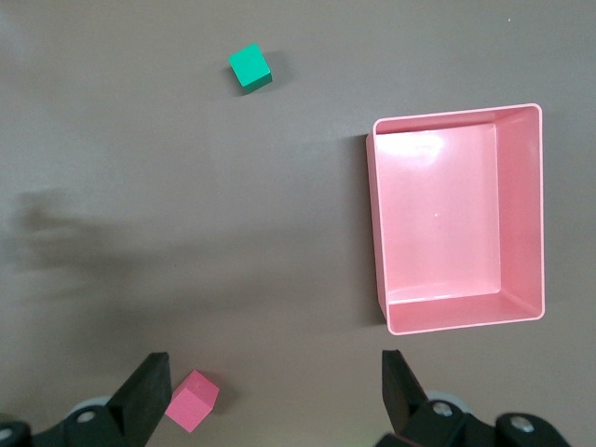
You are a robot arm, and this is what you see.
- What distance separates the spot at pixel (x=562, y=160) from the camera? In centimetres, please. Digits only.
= 60.9
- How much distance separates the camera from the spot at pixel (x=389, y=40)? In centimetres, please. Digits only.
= 57.8
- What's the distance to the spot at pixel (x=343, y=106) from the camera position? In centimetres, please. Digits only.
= 59.3
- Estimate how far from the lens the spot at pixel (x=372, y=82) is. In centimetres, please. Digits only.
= 58.7
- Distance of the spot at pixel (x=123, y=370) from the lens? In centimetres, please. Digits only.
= 65.2
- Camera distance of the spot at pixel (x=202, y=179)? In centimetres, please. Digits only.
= 60.6
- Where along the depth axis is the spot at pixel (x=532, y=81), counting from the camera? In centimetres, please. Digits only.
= 59.0
